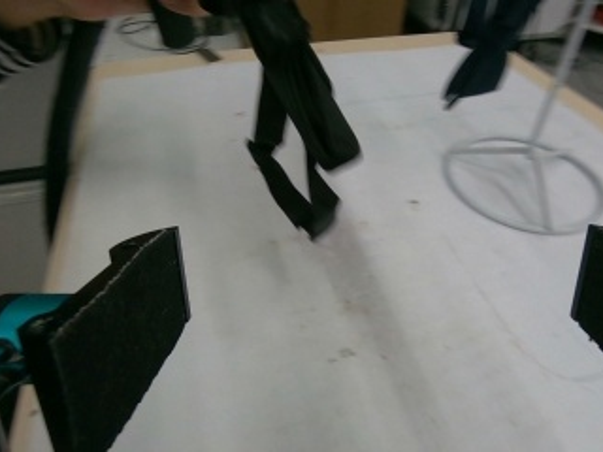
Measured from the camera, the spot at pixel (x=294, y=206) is 0.205 meters away.
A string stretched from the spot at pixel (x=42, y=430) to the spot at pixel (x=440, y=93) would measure 0.463 meters.
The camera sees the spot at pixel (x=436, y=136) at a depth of 0.398 meters.
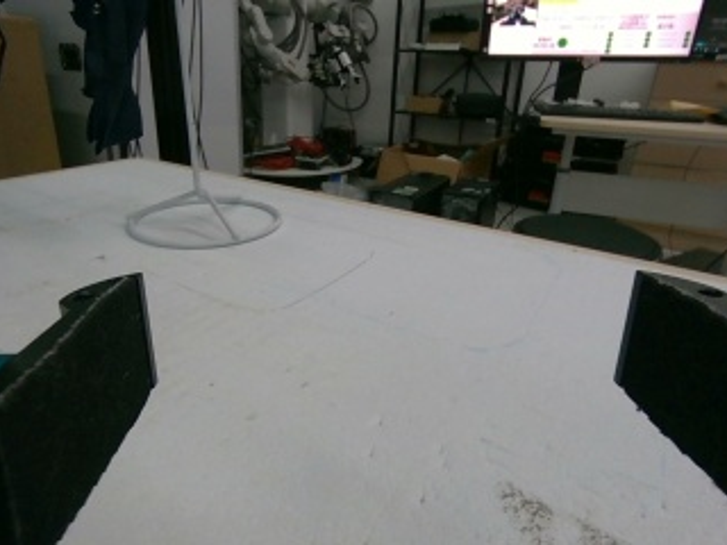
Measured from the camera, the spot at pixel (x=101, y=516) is 0.163 meters away.
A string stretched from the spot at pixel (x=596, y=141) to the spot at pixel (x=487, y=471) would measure 2.455 meters.
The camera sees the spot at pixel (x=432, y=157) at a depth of 2.621 meters.
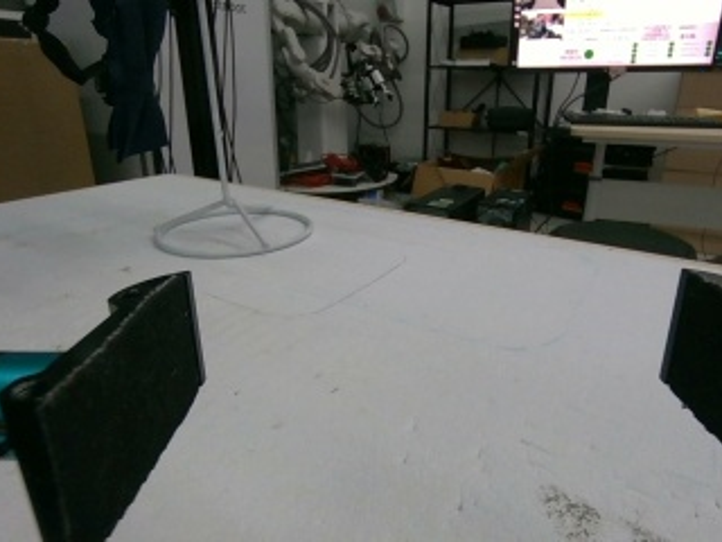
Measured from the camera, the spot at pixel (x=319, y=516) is 0.162 meters away.
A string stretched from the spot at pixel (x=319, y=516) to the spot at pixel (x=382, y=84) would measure 3.078 meters.
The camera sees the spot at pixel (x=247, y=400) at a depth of 0.220 meters.
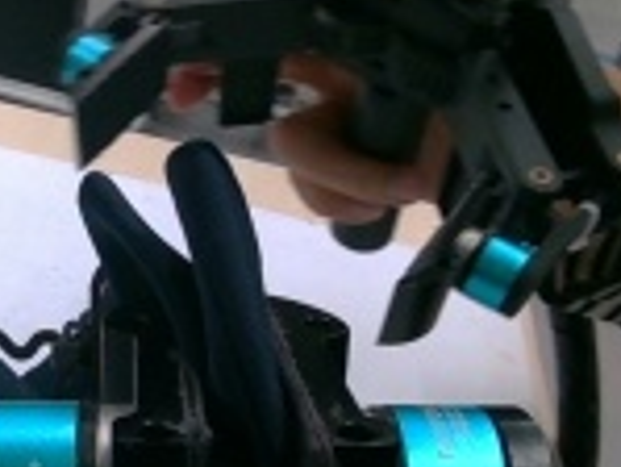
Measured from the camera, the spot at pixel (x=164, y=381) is 0.094 meters away.
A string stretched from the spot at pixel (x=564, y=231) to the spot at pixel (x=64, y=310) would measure 0.267 meters.
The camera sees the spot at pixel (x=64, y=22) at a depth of 2.105 meters.
